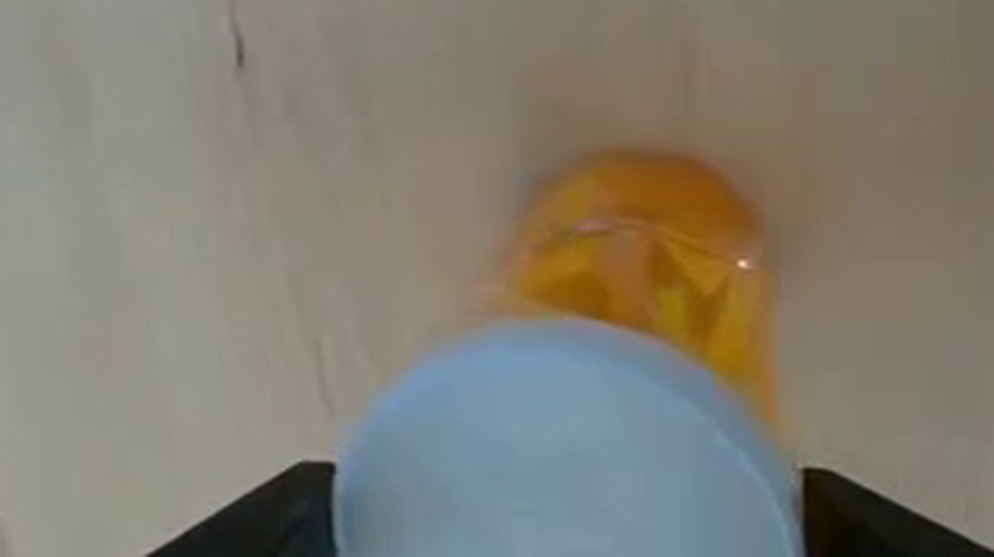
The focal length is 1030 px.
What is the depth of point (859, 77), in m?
0.130
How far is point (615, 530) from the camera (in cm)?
9.2
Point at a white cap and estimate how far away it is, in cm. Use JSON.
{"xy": [565, 479], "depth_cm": 9.1}
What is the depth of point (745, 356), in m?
0.116
